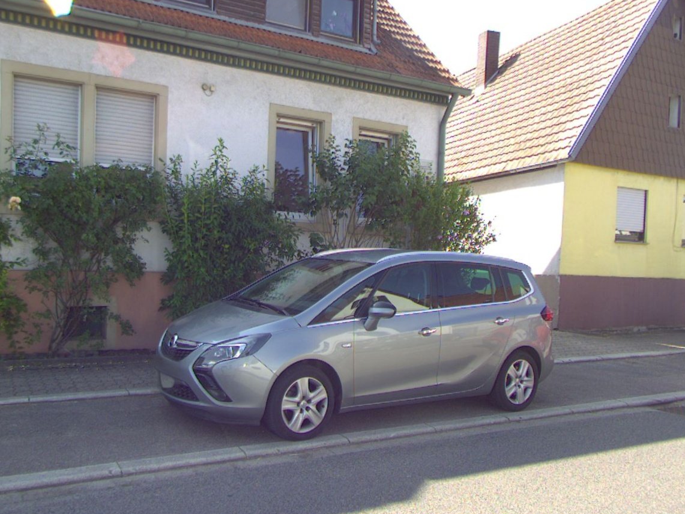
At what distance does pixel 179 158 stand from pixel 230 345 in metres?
4.64

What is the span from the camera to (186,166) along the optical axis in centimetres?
882

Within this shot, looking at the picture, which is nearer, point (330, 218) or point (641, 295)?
point (330, 218)

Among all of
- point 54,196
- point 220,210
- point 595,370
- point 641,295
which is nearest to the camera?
point 54,196

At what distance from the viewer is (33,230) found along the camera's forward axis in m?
6.91

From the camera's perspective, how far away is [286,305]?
519 cm

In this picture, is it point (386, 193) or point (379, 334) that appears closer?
point (379, 334)

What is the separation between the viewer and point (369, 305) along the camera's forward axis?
17.7ft

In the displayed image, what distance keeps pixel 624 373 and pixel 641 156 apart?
309 inches

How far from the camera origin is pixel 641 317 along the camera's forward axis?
15320 millimetres

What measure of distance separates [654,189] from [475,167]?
13.7ft

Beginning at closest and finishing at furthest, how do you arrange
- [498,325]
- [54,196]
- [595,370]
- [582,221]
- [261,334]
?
[261,334] → [498,325] → [54,196] → [595,370] → [582,221]

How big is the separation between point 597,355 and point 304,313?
7102mm

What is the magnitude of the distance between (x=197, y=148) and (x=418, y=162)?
4387mm

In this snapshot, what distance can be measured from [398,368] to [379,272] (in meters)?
0.90

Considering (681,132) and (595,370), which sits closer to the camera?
(595,370)

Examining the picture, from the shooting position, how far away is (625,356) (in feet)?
34.7

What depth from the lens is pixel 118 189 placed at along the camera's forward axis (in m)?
7.94

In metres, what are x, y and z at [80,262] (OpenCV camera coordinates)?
(-3.55, 0.06, 7.61)

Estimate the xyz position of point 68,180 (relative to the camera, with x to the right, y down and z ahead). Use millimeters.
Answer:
(-3486, -938, 7146)

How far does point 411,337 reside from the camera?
18.7ft

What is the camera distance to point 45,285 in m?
7.61

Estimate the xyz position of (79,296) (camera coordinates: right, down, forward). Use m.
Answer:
(-3.62, 0.51, 7.73)
